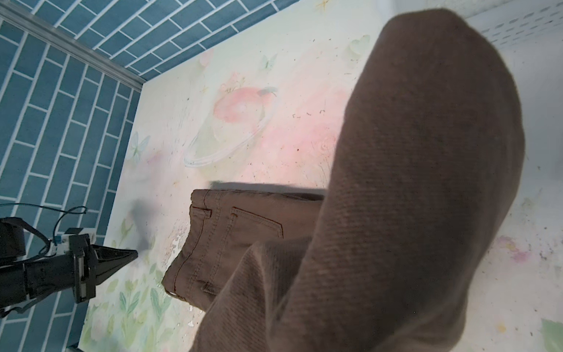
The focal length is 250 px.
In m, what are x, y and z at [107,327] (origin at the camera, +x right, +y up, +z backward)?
(-0.395, -0.327, -0.608)

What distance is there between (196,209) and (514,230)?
465 mm

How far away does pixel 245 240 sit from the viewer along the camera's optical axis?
15.79 inches

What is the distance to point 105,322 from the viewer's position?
0.619m

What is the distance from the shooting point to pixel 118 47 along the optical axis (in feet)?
2.438

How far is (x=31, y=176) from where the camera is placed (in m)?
0.665

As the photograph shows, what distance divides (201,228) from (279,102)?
260 mm

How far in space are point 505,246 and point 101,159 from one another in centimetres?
92.3

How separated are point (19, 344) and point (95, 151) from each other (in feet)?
1.479

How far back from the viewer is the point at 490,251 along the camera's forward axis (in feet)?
0.754

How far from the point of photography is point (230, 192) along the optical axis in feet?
1.441

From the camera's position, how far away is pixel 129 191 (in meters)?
0.717

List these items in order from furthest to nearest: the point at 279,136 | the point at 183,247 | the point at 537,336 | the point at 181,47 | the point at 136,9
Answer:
the point at 181,47
the point at 136,9
the point at 183,247
the point at 279,136
the point at 537,336

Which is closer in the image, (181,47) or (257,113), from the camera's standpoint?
(257,113)

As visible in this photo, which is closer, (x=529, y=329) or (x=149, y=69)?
(x=529, y=329)

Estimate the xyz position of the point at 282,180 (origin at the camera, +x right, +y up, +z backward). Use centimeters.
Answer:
(0.4, -0.8, -41.1)

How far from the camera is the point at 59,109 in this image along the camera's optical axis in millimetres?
708

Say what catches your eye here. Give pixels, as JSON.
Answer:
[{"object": "trousers", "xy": [424, 178]}]
